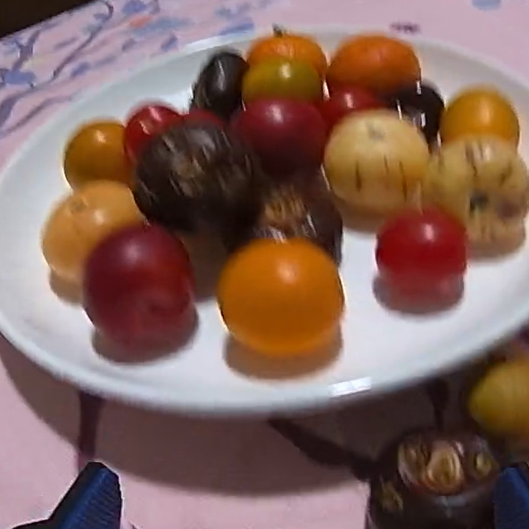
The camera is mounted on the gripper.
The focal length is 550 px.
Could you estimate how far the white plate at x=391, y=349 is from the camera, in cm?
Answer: 17.4 cm
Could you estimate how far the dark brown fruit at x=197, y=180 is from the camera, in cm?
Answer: 17.0 cm
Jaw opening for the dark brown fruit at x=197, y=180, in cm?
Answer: 4.3 cm
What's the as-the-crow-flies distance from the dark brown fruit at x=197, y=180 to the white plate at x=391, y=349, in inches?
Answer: 3.2 in
